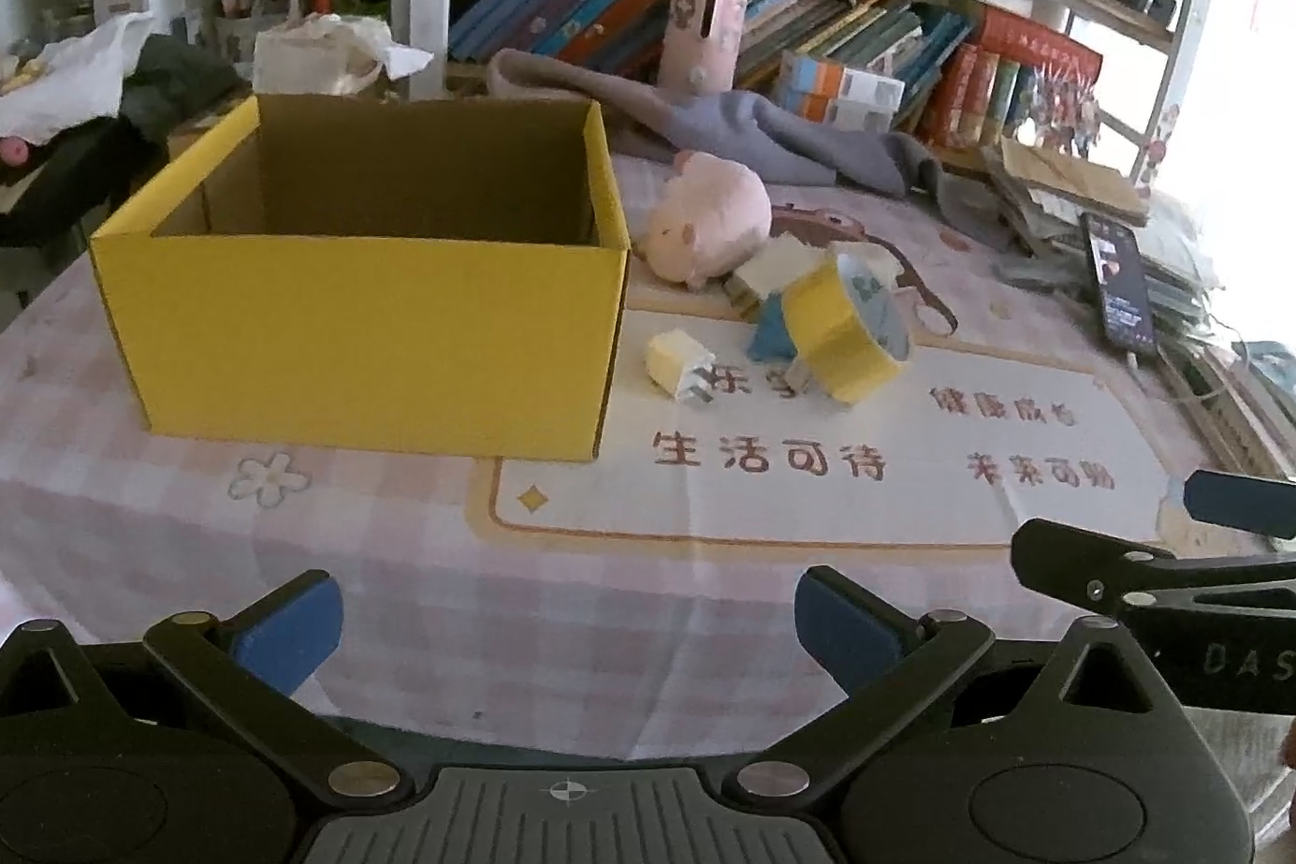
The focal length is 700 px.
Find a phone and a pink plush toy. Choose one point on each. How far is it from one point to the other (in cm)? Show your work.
Phone: pixel (1117, 268), depth ≈ 54.1 cm
Pink plush toy: pixel (711, 217), depth ≈ 46.3 cm
Offset in the image plane ≈ 45.9 cm
Depth offset = 54.1 - 46.3 = 7.8 cm
Total distance = √(offset in the image plane² + depth offset²) = √(45.9² + 7.8²) = 46.6 cm
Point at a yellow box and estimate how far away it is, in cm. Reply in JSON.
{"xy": [342, 272], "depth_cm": 27.2}
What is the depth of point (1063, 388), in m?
0.46
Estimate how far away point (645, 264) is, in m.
0.51
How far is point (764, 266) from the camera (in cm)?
46.7
